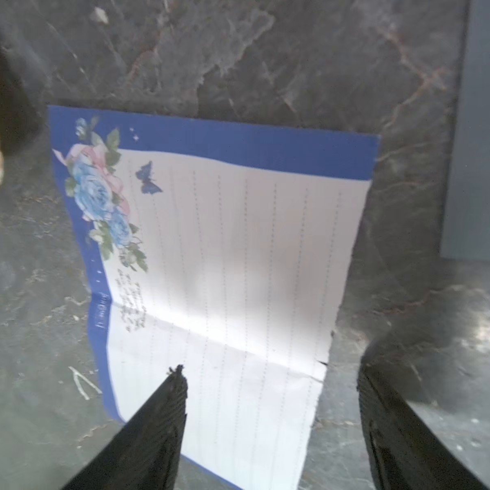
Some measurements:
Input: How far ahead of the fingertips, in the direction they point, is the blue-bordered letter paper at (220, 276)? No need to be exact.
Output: Roughly 2cm.
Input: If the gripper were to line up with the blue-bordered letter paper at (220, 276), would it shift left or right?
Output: Left.
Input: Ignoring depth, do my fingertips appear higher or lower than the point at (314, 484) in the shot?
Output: Higher.
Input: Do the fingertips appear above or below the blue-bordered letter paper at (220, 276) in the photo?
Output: Below.
